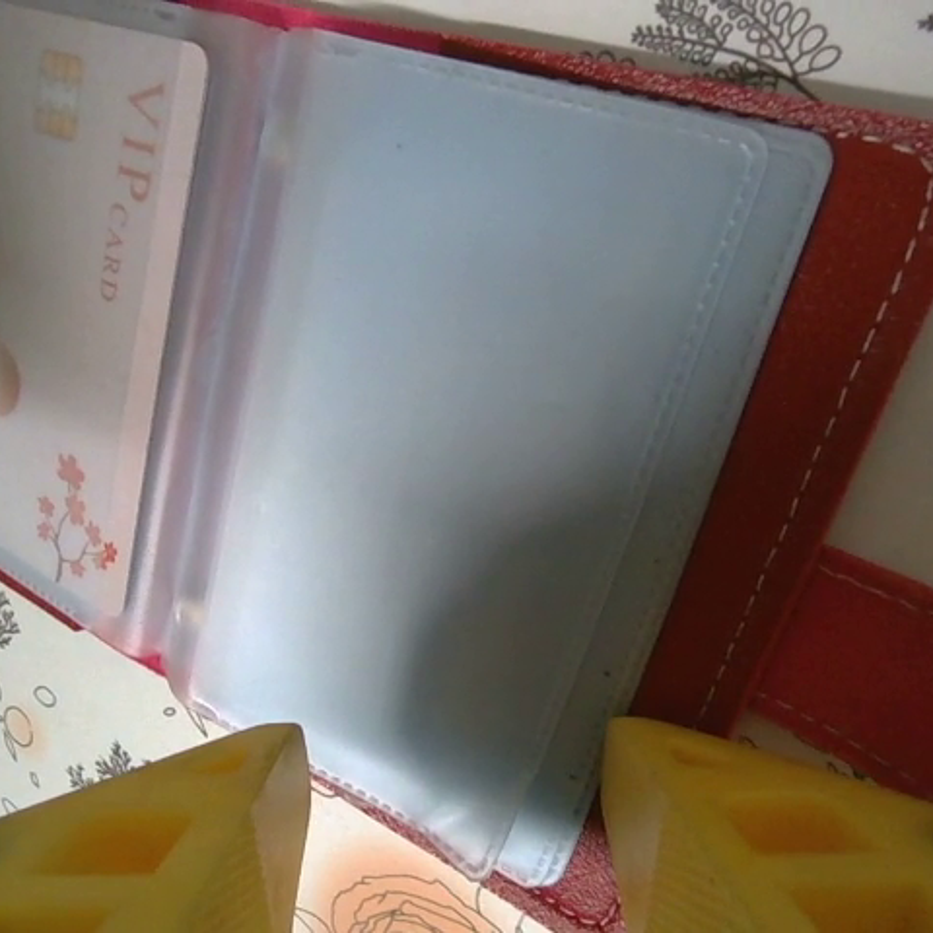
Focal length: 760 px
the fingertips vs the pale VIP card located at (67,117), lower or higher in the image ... lower
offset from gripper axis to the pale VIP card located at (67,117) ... left 5.7 cm and up 7.1 cm
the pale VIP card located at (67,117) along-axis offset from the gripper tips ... 5.4 cm
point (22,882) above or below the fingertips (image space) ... below
